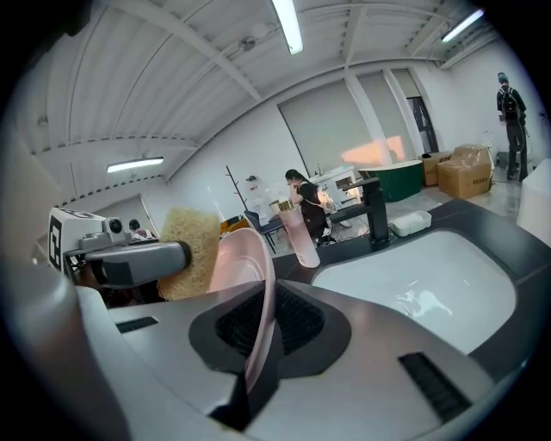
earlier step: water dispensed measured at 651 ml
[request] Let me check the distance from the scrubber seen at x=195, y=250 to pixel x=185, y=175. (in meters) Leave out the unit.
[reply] 4.43
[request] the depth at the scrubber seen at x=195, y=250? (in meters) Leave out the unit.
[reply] 0.10
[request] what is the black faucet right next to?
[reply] the white basin
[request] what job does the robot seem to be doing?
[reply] scrubbing a pink dish with a sponge
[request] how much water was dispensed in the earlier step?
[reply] 651 ml of water was dispensed.
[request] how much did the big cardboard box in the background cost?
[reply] i can't tell the box's price from a photo.
